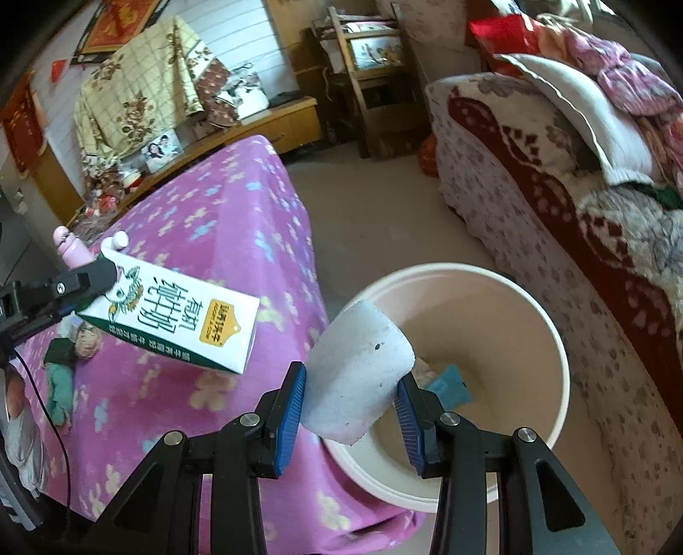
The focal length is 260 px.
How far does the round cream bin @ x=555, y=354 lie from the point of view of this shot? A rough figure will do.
203 millimetres

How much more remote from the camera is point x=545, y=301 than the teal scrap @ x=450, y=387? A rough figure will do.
86 millimetres

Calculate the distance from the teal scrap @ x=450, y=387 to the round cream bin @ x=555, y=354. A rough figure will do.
225 millimetres

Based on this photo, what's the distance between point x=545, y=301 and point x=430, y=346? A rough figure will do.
348 millimetres

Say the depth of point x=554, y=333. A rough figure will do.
208 millimetres

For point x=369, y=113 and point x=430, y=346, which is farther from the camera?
point x=369, y=113

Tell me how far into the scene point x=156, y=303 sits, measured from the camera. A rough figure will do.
126 millimetres

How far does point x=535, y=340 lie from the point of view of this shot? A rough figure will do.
239 millimetres

